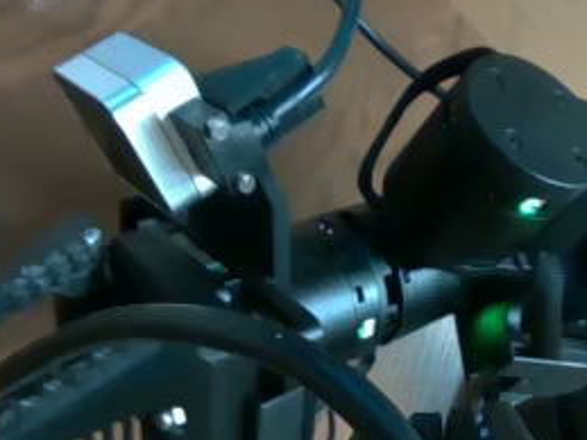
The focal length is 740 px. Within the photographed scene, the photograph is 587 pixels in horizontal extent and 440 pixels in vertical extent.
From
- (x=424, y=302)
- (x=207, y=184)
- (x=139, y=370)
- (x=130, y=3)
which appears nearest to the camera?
(x=139, y=370)

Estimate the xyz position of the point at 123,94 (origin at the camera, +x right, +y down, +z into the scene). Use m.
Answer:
(-0.043, -0.033, 0.205)

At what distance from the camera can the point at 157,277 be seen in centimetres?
23.6

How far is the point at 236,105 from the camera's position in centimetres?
21.7

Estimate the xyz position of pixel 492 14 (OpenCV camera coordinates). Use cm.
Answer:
(26.1, -27.0, 92.7)

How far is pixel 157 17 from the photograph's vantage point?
1.943 feet

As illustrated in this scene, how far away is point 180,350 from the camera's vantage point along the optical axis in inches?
8.04

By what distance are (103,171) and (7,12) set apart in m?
0.12

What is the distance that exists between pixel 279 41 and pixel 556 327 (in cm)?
45.2

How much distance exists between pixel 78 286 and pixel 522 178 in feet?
0.47

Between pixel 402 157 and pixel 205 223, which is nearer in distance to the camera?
pixel 205 223

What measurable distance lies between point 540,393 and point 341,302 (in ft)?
0.34

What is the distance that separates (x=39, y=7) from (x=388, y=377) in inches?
13.68

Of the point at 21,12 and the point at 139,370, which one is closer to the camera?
the point at 139,370

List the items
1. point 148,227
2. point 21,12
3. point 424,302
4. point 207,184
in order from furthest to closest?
point 21,12 → point 424,302 → point 148,227 → point 207,184

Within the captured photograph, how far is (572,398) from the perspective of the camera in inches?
18.31

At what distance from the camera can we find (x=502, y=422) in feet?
0.26

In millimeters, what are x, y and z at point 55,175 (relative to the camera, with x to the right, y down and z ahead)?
(-135, -27, 467)

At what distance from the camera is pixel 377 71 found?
74.7 cm

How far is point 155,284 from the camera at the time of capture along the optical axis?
23.5 centimetres

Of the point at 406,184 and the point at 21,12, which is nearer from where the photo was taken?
the point at 406,184

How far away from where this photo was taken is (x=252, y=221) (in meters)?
0.23
